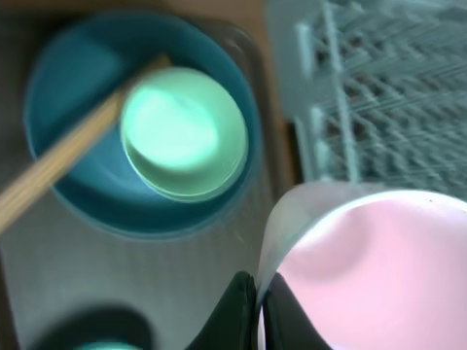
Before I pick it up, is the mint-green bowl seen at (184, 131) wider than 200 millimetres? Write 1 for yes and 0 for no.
0
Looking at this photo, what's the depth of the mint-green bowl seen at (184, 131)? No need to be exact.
13 inches
